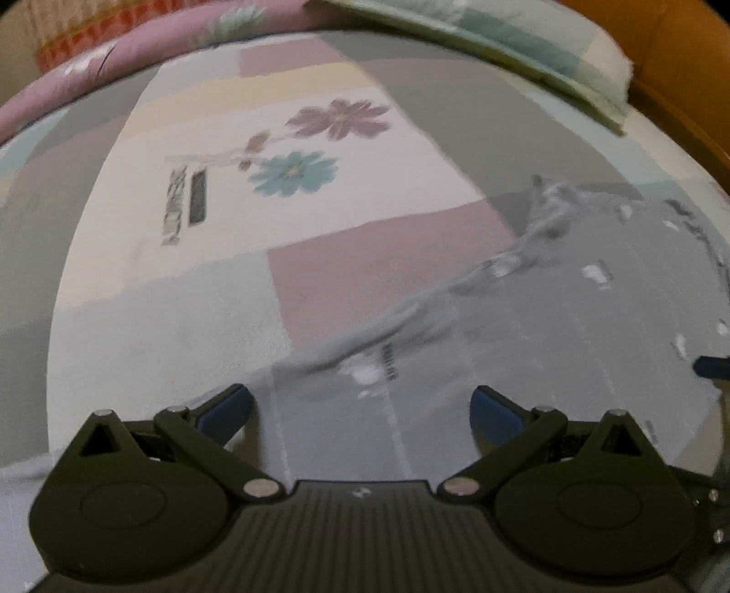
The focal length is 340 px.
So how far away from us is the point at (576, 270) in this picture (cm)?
20.7 cm.
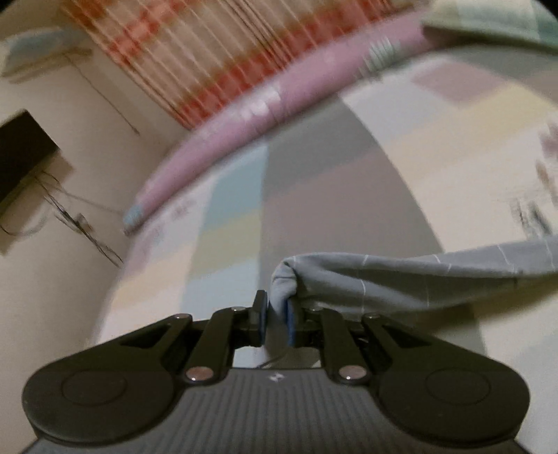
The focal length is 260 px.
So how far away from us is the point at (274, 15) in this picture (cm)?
151.5 cm.
